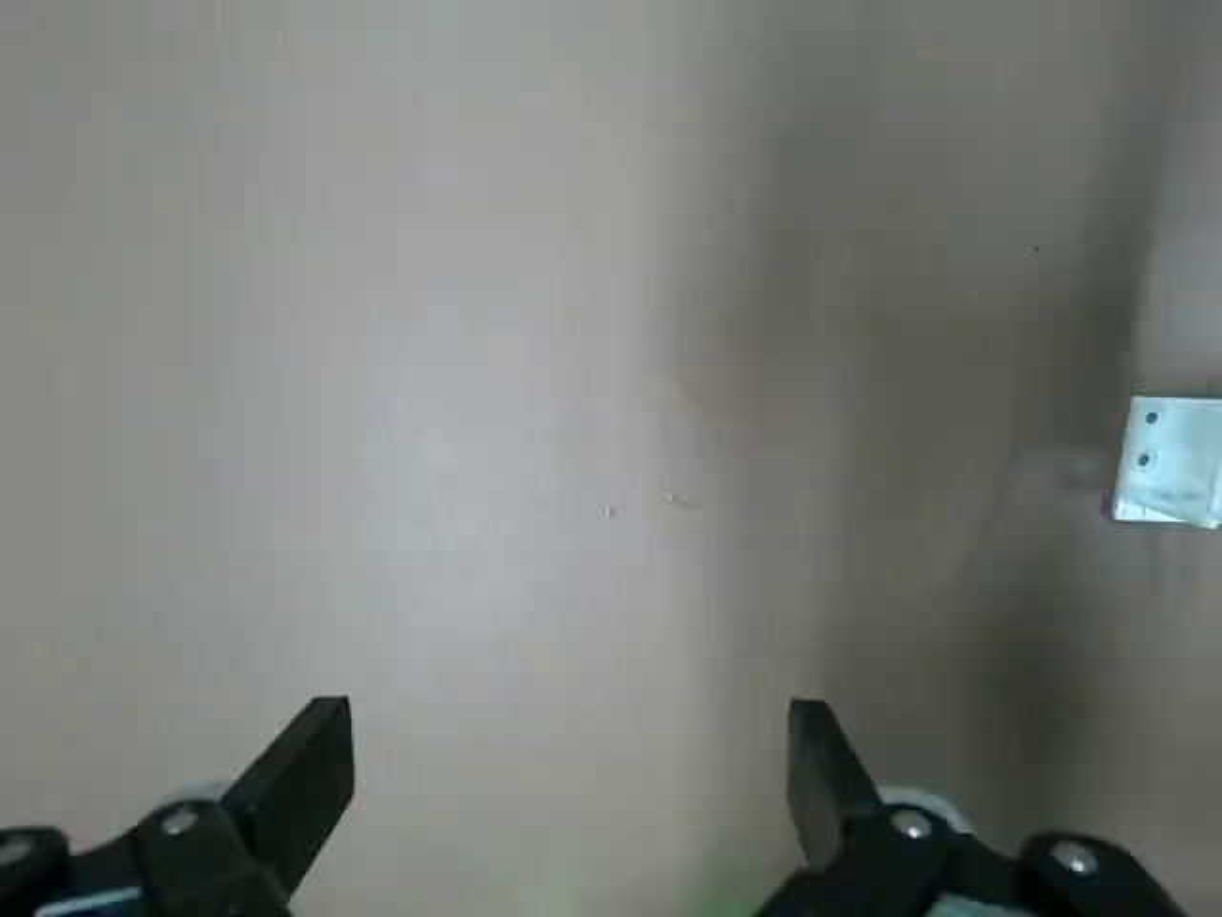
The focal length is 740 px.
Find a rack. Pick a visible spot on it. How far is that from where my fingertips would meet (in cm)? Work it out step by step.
Where the fingertips would meet: pixel (575, 709), depth: about 15.6 cm
Rack: pixel (1169, 461), depth: about 57.4 cm
Ahead = object depth - fingertip depth = 57.4 - 15.6 = 41.8 cm
Right of the fingertips: about 44.2 cm
Down from the fingertips: about -5.7 cm
Total distance = sqrt(ahead^2 + right^2 + down^2) = sqrt(41.8^2 + 44.2^2 + (-5.7)^2) = 61.1 cm
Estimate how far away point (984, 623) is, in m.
0.620
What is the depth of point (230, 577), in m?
0.604
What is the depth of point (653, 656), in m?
0.623
